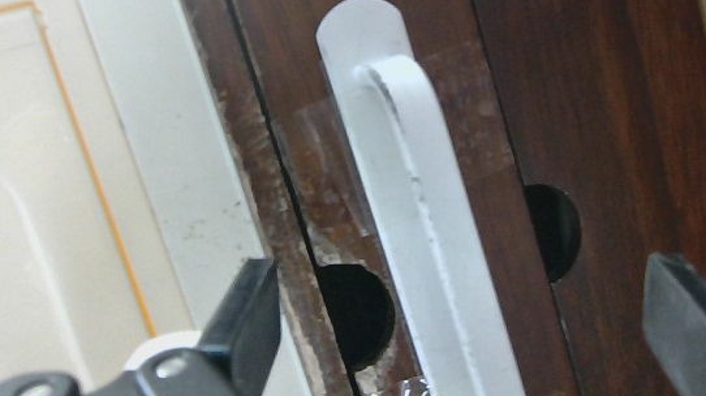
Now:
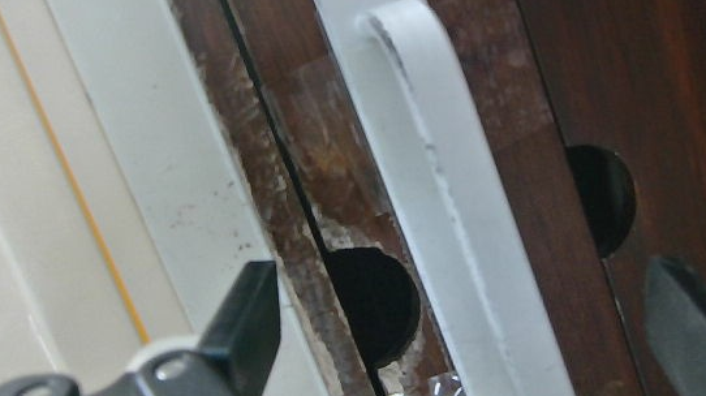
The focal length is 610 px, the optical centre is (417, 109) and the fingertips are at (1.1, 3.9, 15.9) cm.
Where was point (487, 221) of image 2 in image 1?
[460, 243]
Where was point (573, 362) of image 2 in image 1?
[524, 372]
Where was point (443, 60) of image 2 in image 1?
[429, 108]
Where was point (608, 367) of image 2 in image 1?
[554, 379]
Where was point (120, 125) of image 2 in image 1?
[146, 148]
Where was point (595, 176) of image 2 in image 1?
[547, 212]
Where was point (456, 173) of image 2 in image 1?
[436, 202]
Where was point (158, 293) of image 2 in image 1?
[168, 296]
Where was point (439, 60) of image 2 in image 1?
[426, 108]
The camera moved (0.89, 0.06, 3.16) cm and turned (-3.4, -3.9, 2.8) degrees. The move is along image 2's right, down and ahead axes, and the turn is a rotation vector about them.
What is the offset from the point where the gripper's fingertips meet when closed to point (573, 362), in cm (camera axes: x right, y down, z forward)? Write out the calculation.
In image 1: (524, 372)
Lens distortion: small
Corrected for the turn = (524, 372) rotated by (3.4, 3.9, -2.8) degrees = (576, 327)
Parallax in y = 327 - 362 = -35 px
Pixels from centre = 327 - 109 = 218 px
Depth = (focal length * move down - pixels from centre * move ahead) / parallax = (610 * 0.06 - 218 * 3.16) / (-35) = (36.6 - 688.88) / (-35) = -652.28 / (-35) = 18.6 cm
Right of the camera = (x - centre x) * depth / focal length = (573 - 417) * 18.6 / 610 = 4.8 cm
Down from the camera = (y - centre y) * depth / focal length = (362 - 109) * 18.6 / 610 = 7.7 cm
From the fingertips = (right, down, depth) - fingertips = (4.8, 7.7, 18.6) - (1.1, 3.9, 15.9) = (3.7, 3.8, 2.7) cm
Between the fingers? no
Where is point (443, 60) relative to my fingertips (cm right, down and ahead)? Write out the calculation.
In image 1: (429, 108)
Lens distortion: small
Corrected for the turn = (429, 108) rotated by (3.4, 3.9, -2.8) degrees = (470, 70)
Parallax in x = 470 - 443 = 27 px
Pixels from centre = 470 - 417 = 53 px
Depth = (focal length * move right - pixels from centre * move ahead) / parallax = (610 * 0.89 - 53 * 3.16) / 27 = (542.9 - 167.48) / 27 = 375.42 / 27 = 13.9 cm
Right of the camera = (x - centre x) * depth / focal length = (443 - 417) * 13.9 / 610 = 0.6 cm
Down from the camera = (y - centre y) * depth / focal length = (60 - 109) * 13.9 / 610 = -1.1 cm
From the fingertips = (right, down, depth) - fingertips = (0.6, -1.1, 13.9) - (1.1, 3.9, 15.9) = (-0.5, -5.0, -2.0) cm
Between the fingers? no
